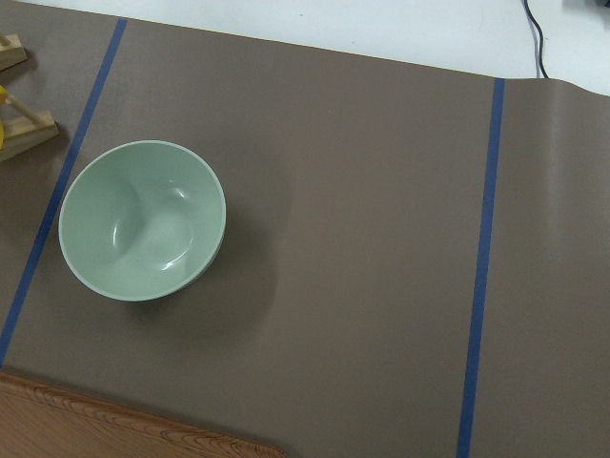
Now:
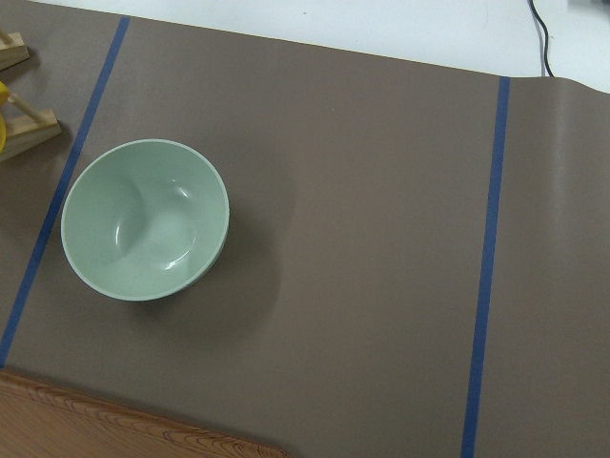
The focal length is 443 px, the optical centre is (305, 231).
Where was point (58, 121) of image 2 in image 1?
[56, 122]
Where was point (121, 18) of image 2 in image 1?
[118, 20]
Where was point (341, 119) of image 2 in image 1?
[337, 121]
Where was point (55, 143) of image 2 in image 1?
[53, 144]
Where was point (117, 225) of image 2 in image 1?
[114, 226]
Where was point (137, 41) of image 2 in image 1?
[135, 43]
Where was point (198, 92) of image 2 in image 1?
[195, 93]
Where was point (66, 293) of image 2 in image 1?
[63, 293]
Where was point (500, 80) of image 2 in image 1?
[495, 82]
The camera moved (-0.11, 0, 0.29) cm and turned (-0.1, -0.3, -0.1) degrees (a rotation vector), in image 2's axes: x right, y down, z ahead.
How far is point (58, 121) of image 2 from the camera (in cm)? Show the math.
Same point in image 1: (56, 122)
Lens distortion: small
Without the rotation = (56, 122) rotated by (0.1, 0.3, 0.1) degrees = (59, 121)
Parallax in x = 59 - 58 = 1 px, too small to triangulate
Depth ≈ 44.4 cm
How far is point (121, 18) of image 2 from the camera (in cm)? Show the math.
Same point in image 1: (118, 20)
Lens distortion: small
Without the rotation = (118, 20) rotated by (0.1, 0.3, 0.1) degrees = (121, 19)
Parallax in y = 19 - 18 = 1 px, too small to triangulate
Depth ≈ 47.9 cm
